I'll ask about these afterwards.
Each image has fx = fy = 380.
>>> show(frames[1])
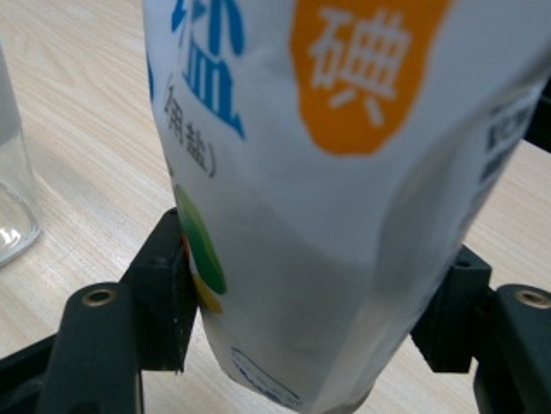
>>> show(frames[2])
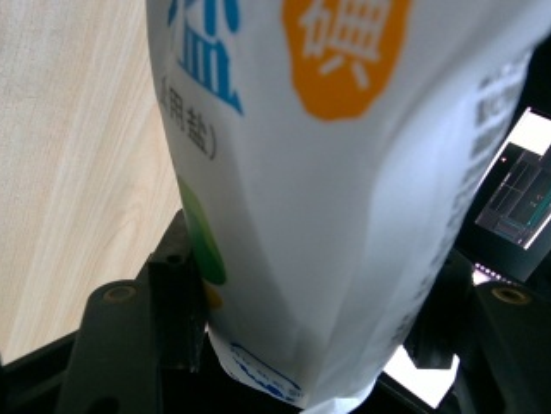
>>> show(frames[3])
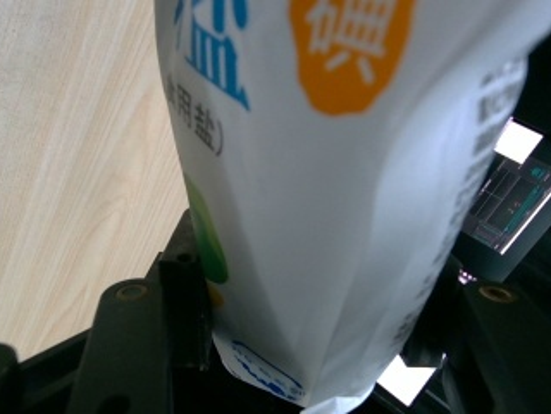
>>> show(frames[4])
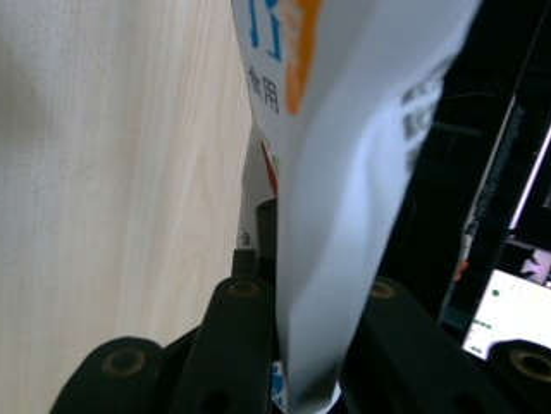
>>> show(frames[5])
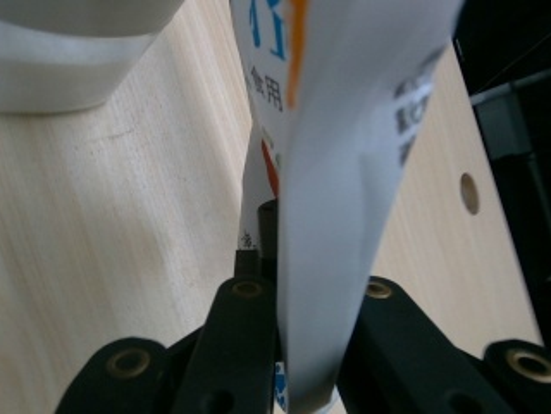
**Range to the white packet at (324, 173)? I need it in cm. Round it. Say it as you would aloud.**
five centimetres

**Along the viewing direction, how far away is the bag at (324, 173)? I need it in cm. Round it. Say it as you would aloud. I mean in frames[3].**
five centimetres

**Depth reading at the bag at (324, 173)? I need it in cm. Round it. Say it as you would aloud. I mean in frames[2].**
five centimetres

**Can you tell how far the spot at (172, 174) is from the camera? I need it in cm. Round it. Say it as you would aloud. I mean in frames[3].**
twenty-nine centimetres

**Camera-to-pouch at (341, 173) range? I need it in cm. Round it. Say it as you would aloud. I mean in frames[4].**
five centimetres

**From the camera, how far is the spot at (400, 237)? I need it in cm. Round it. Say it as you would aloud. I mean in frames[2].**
five centimetres

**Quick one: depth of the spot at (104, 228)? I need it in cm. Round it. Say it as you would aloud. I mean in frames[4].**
twenty centimetres

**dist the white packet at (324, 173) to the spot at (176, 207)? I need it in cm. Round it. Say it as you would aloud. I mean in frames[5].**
fifteen centimetres

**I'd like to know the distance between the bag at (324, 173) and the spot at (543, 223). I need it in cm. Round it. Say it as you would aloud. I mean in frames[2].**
one hundred four centimetres

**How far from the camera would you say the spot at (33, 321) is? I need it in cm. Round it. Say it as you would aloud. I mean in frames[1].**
sixteen centimetres

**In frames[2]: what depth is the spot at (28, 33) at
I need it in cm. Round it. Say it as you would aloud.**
fifteen centimetres

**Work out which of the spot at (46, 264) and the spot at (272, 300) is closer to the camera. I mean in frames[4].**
the spot at (272, 300)

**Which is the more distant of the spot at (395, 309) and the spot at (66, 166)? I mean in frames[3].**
the spot at (66, 166)

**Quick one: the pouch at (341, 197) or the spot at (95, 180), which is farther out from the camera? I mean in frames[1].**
the spot at (95, 180)

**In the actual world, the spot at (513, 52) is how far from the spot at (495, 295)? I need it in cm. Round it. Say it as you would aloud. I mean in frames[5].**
one hundred forty-four centimetres

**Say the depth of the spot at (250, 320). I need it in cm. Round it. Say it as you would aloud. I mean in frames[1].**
seven centimetres

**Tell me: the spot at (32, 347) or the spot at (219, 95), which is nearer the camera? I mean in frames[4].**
the spot at (32, 347)

